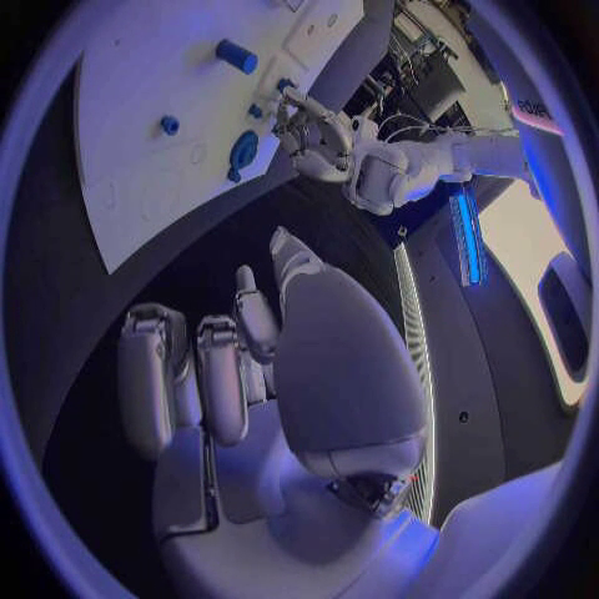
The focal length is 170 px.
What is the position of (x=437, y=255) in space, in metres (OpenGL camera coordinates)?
(1.858, 0.456, -1.689)

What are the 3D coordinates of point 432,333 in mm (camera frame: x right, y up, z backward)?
(1344, -272, -1299)

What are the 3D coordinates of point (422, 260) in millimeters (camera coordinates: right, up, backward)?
(1761, 428, -1896)

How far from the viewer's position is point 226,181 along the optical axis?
0.896ft

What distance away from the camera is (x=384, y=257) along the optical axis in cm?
212.9

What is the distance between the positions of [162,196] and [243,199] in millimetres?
283

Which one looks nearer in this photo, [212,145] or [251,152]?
[212,145]

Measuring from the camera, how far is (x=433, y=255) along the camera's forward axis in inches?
68.94

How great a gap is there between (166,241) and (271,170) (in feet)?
1.114

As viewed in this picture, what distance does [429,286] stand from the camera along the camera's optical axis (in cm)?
159.4

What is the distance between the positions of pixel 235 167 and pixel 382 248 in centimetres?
243.7

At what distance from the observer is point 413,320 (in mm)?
1570

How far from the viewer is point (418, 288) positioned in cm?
173.4

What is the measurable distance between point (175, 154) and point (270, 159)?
0.938 feet

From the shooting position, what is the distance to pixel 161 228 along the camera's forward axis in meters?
0.189

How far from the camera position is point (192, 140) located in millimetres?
142

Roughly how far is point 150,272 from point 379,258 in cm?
227.7

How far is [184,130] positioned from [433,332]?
1928mm

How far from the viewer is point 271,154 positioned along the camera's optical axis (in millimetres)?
351
